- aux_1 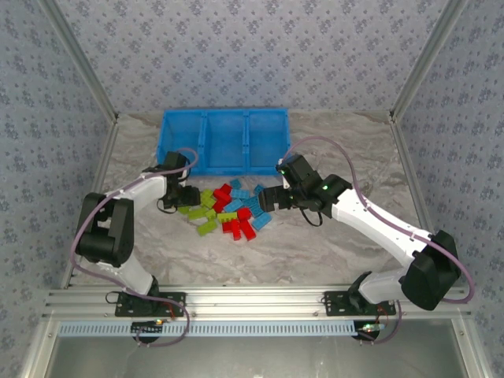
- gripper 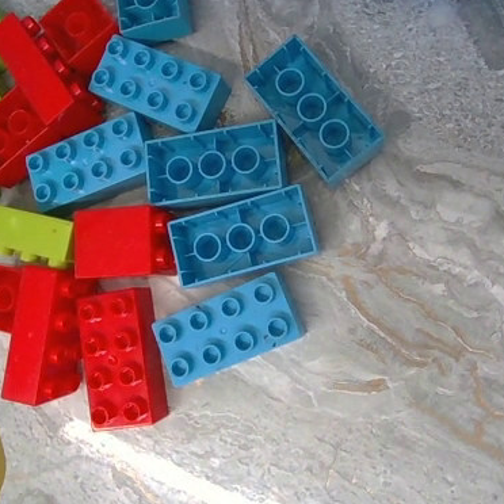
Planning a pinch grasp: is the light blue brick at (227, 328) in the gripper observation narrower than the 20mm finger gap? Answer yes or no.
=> no
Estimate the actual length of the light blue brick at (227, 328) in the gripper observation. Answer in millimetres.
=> 65
